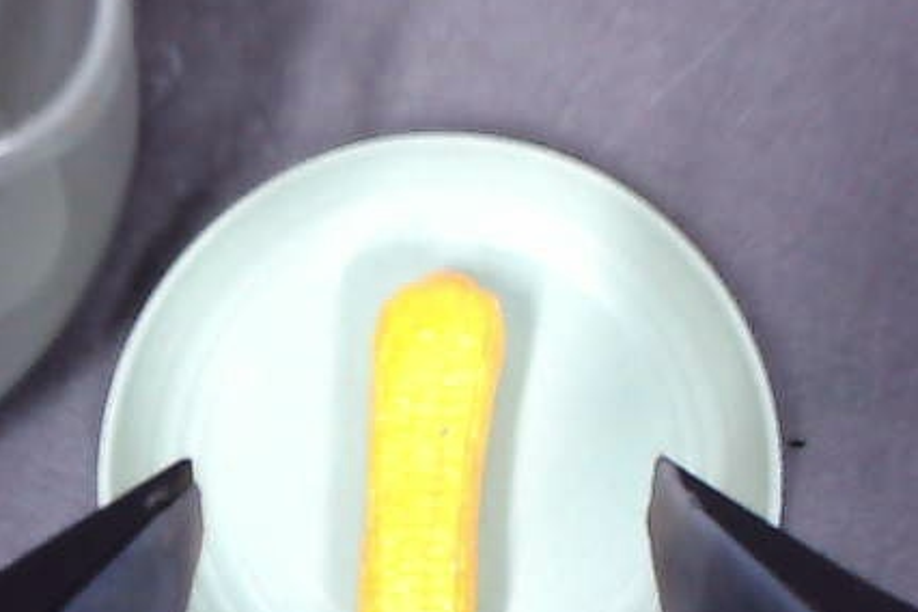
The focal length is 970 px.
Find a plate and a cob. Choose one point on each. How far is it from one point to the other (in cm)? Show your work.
Plate: pixel (238, 367), depth ≈ 31.7 cm
Cob: pixel (427, 507), depth ≈ 27.0 cm
Offset across the image ≈ 7.1 cm
Depth offset = 31.7 - 27.0 = 4.7 cm
Total distance = √(offset across the image² + depth offset²) = √(7.1² + 4.7²) = 8.5 cm
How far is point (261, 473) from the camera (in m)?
0.310
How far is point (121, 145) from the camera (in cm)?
29.5
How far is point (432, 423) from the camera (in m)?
0.275
